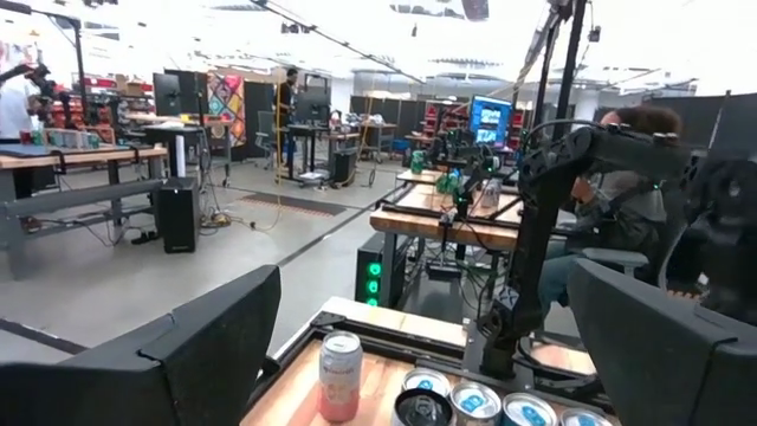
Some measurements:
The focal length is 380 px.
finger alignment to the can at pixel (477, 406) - right: 3in and down: 10in
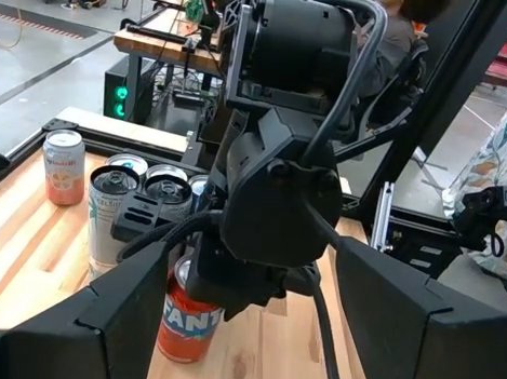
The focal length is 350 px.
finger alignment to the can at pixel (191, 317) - left: 1in and down: 7in
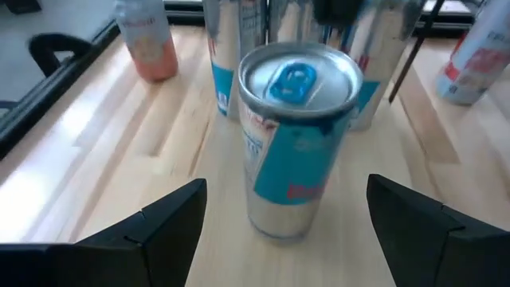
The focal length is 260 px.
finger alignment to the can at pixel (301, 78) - right: 0in and up: 2in
